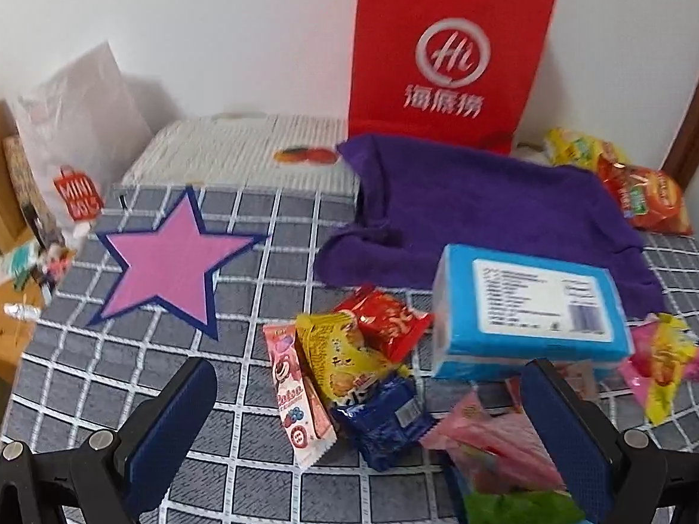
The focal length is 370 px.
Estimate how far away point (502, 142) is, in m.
0.454
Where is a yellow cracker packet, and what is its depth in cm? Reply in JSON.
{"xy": [344, 368], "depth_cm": 21.5}
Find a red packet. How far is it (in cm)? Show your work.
Pixel: (390, 325)
Endpoints: (352, 293), (416, 342)
Apparent size = √((416 − 352)² + (342 − 293)²) = 81 px
True size ≈ 6.3 cm
Depth = focal length × true size / apparent size = 370 × 6.3 / 81 = 28.8 cm
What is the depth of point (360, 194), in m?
0.355
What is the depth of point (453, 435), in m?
0.207
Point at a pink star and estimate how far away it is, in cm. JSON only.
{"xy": [168, 263], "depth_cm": 30.7}
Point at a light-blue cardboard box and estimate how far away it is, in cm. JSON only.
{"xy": [506, 311], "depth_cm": 23.8}
